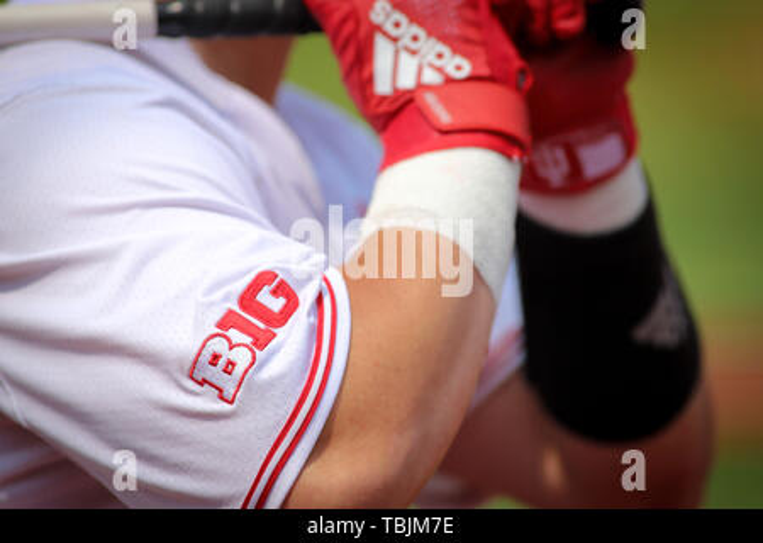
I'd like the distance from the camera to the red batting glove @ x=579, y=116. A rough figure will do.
92 cm

